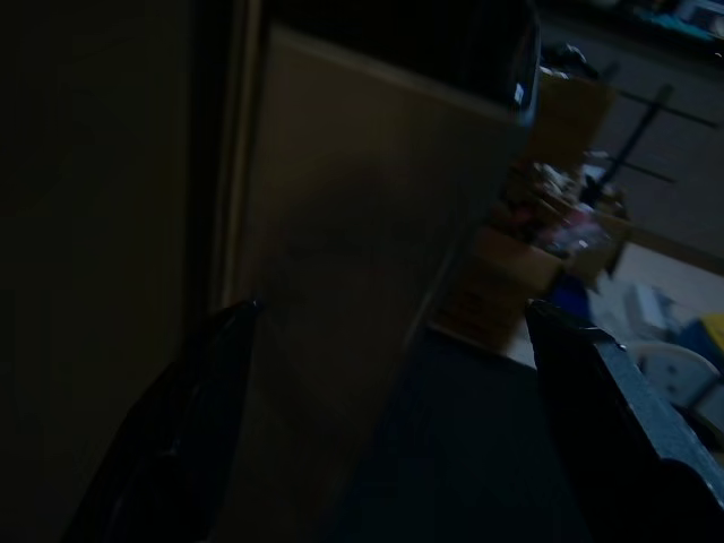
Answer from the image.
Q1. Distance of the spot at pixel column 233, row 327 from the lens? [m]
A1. 0.10 m from the camera.

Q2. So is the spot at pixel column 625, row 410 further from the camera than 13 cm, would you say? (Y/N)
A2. N

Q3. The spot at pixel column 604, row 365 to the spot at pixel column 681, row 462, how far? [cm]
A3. Looks like 2 cm.

